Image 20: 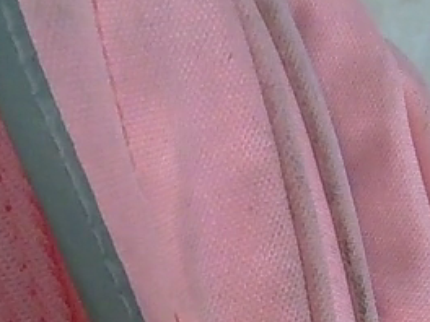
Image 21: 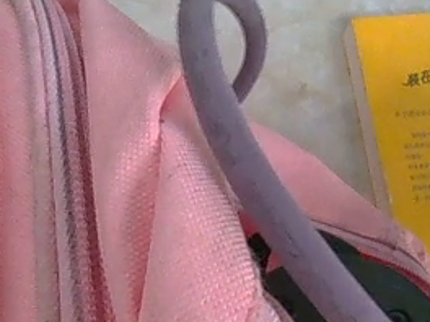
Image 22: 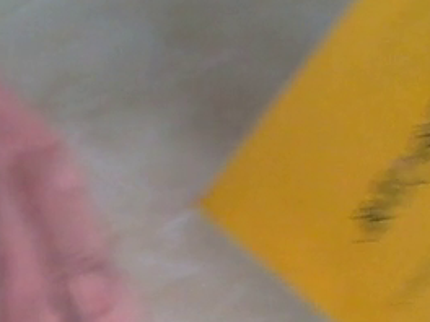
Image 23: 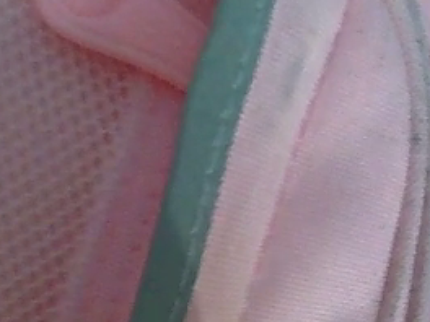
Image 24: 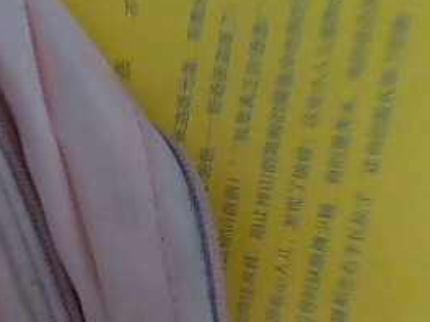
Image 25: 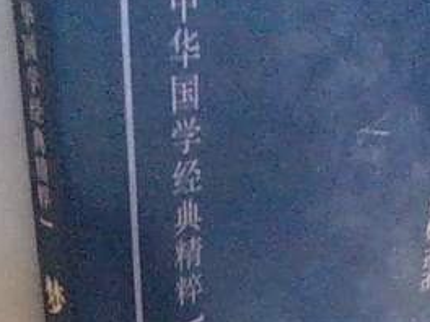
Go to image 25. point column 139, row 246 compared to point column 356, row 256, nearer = point column 139, row 246
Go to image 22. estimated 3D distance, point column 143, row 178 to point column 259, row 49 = 4.1 inches
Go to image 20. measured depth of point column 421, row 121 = 5.8 inches
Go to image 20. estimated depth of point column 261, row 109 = 4.8 inches
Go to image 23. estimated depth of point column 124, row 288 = 3.3 inches
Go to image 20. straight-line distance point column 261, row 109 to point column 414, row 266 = 2.0 inches
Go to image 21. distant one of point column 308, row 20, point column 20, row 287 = point column 308, row 20
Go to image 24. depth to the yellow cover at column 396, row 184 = 5.2 inches
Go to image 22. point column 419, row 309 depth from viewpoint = 8.0 inches
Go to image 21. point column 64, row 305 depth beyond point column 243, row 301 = 2.0 inches
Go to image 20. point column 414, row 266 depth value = 5.5 inches
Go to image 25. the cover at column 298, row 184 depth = 3.9 inches
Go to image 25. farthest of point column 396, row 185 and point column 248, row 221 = point column 396, row 185
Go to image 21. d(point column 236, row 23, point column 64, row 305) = 14.2 inches
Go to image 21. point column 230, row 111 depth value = 4.0 inches
